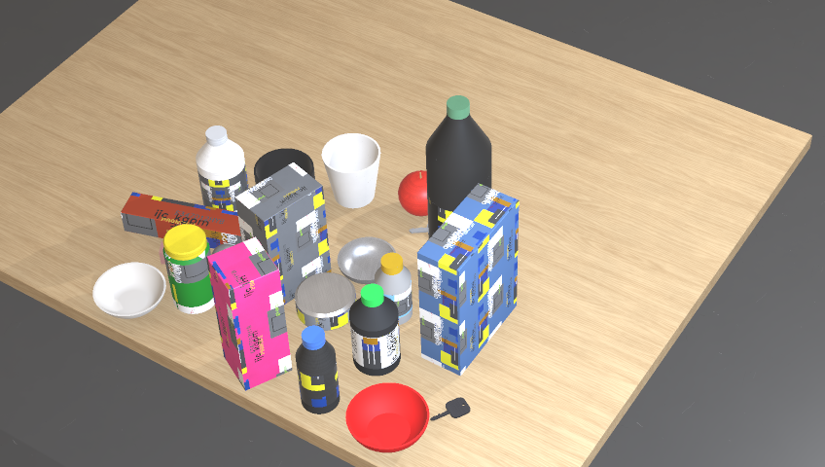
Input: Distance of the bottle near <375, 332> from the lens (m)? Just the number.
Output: 2.10
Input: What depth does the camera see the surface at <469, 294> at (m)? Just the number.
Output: 2.07
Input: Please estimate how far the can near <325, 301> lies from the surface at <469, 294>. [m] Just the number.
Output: 0.24
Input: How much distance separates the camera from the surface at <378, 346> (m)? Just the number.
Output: 2.12
